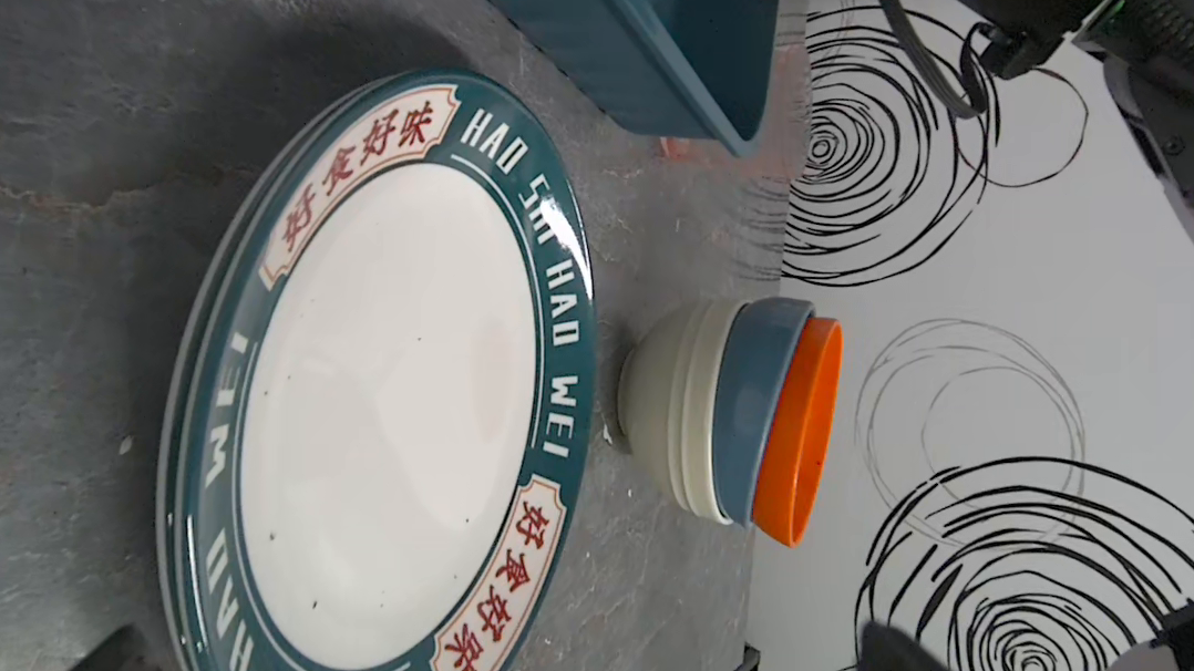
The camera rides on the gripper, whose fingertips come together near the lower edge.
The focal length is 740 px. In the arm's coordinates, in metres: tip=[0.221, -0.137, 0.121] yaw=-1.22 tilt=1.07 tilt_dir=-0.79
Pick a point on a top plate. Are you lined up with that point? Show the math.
Top plate: at (381, 395)
Spot straight below the gripper: (18, 471)
Offset right in the picture ≈ 0.104 m
Offset up in the picture ≈ -0.012 m (measured in the arm's xy plane; from this camera angle, the point appears above the landing spot)
Picture right, in the arm's axes = (cos(yaw), sin(yaw)) = (cos(-1.22), sin(-1.22)) = (0.344, -0.939)
Picture up, in the arm's axes = (-sin(yaw), cos(yaw)) = (0.939, 0.344)
Move = offset right * picture right + offset up * picture up = 0.104 * (0.344, -0.939) + (-0.012) * (0.939, 0.344) = (0.025, -0.102) m
Target = tip + move = (0.221, -0.137) + (0.025, -0.102) = (0.246, -0.239) m
Distance to move = sqrt(0.025^2 + (-0.102)^2) = 0.105 m
Lined up (within 0.02 m)? 0.105 >= 0.02, so no
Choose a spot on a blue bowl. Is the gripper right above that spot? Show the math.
Blue bowl: at (773, 321)
Spot straight below the gripper: (18, 471)
Offset right in the picture ≈ 0.312 m
Offset up in the picture ≈ -0.017 m (measured in the arm's xy plane; from this camera angle, the point appears above the landing spot)
Picture right, in the arm's axes = (cos(yaw), sin(yaw)) = (cos(-1.22), sin(-1.22)) = (0.344, -0.939)
Picture up, in the arm's axes = (-sin(yaw), cos(yaw)) = (0.939, 0.344)
Move = offset right * picture right + offset up * picture up = 0.312 * (0.344, -0.939) + (-0.017) * (0.939, 0.344) = (0.091, -0.299) m
Target = tip + move = (0.221, -0.137) + (0.091, -0.299) = (0.312, -0.436) m
Distance to move = sqrt(0.091^2 + (-0.299)^2) = 0.313 m
Lined up (within 0.02 m)? 0.313 >= 0.02, so no
